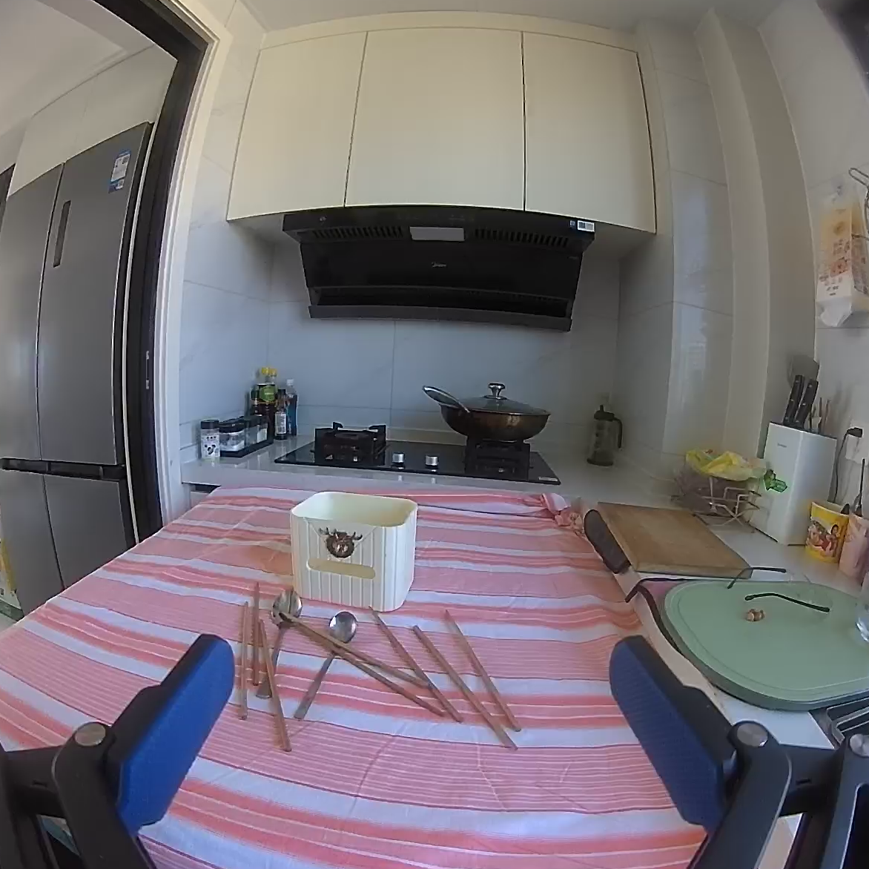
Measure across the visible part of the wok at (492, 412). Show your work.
Physical size: about 30.4 cm
Edges: (441, 412), (548, 412)
Size in pixels = 548 - 441 = 107 px
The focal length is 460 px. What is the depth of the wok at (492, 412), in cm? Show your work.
Distance = focal length * physical size / size in pixels = 460 * 30.4 / 107 = 130.7 cm
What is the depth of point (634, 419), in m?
1.268
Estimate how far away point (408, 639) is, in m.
0.554
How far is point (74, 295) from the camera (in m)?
0.970
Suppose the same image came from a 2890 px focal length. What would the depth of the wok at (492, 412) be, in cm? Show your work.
Distance = focal length * physical size / size in pixels = 2890 * 30.4 / 107 = 821.1 cm
